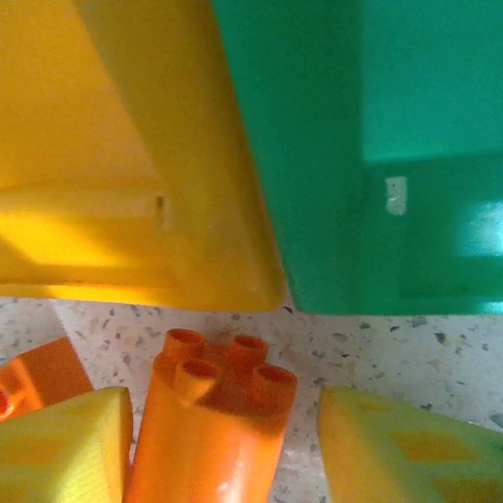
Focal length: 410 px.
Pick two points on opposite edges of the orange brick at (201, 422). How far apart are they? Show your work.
Physical size ≈ 2.9 cm
Edges: (145, 410), (283, 440)
Apparent size = √((283 − 145)² + (440 − 410)²) = 141 px
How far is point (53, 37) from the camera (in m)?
0.108
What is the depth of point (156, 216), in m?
0.060
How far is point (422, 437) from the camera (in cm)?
7.0
